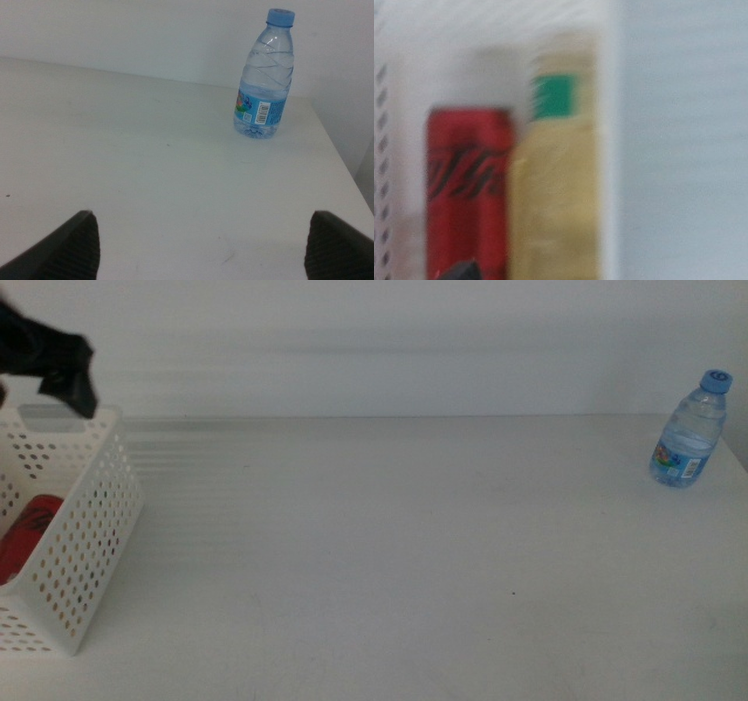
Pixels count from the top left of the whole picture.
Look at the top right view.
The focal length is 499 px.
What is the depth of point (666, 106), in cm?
36.4
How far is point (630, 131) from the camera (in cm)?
36.5
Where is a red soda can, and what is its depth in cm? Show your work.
Pixel: (471, 226)
Edges: (427, 217), (505, 220)
Apparent span = √((505 − 427)² + (220 − 217)²) = 78 px
True span ≈ 4.7 cm
Distance = focal length × true span / apparent span = 499 × 4.7 / 78 = 30.1 cm
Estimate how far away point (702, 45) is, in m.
0.365
